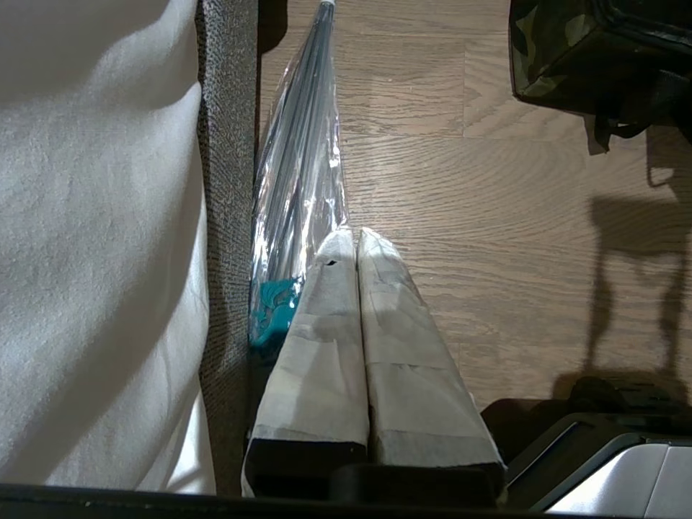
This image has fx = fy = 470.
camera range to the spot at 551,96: 60.0 centimeters
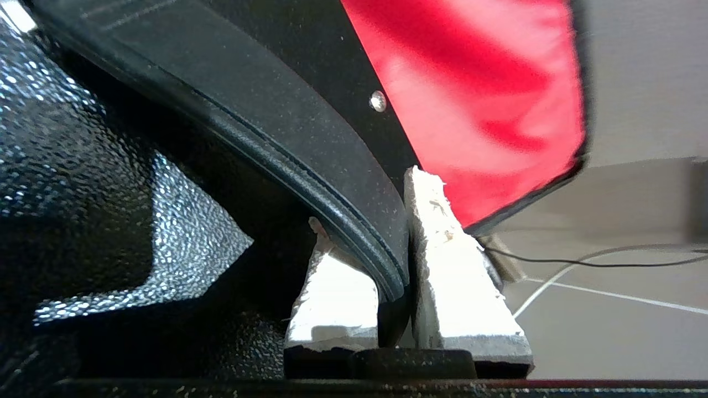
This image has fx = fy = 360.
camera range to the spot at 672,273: 43.5 centimeters
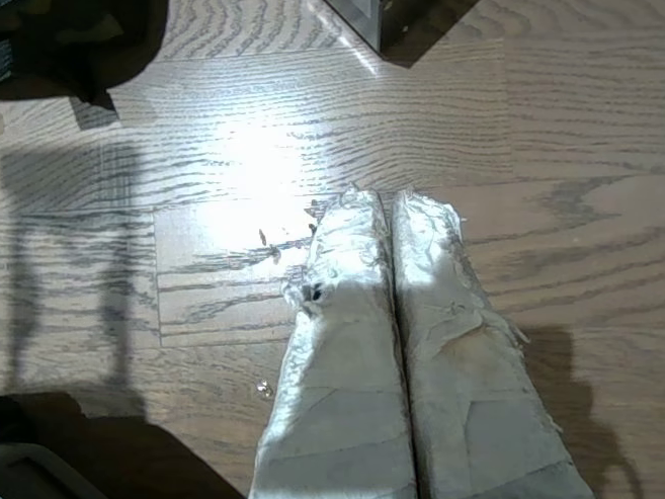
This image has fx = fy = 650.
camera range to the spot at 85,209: 59.1 centimeters
